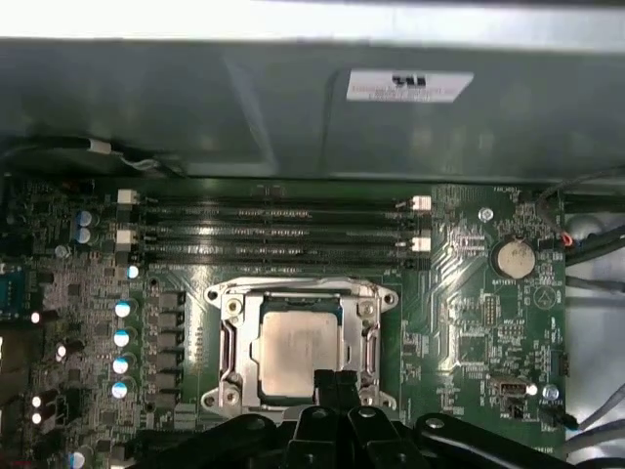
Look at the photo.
Question: How wide is the round coin battery near (x=513, y=258) from the gripper's point of view? In cm, please. Leave out the unit.
Answer: 2.1

Question: I'd like to know the distance between the cpu cover near (x=370, y=327) and the round coin battery near (x=513, y=258). In cm, please. Leave out the unit.
Answer: 8.3

Question: Checking: how far is the cpu cover near (x=370, y=327) from my camera right now? In cm, please. Leave out the unit.
Answer: 20.1

